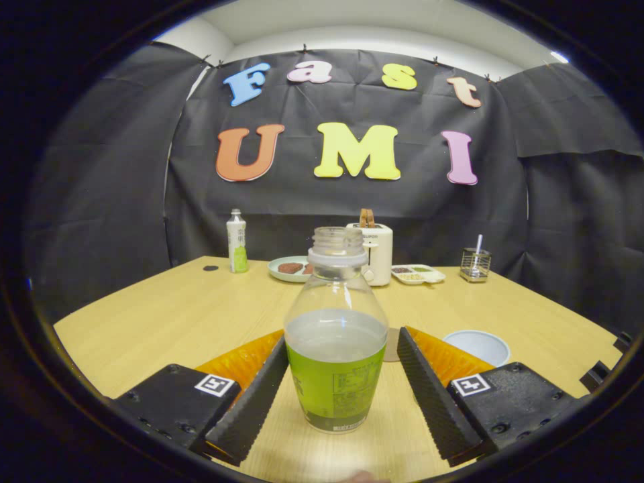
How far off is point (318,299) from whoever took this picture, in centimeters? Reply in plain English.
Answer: Point (318,299) is at a depth of 11.0 cm.
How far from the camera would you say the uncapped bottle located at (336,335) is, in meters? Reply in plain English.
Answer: Looking through the camera, the uncapped bottle located at (336,335) is about 0.100 m away.
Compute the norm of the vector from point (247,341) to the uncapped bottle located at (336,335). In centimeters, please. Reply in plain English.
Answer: The distance separating point (247,341) and the uncapped bottle located at (336,335) is roughly 22.8 cm.
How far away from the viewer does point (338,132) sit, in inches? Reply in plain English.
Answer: Point (338,132) is at a depth of 30.6 in.
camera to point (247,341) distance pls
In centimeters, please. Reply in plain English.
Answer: The camera is separated from point (247,341) by 26.5 cm.
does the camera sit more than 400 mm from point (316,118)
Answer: yes
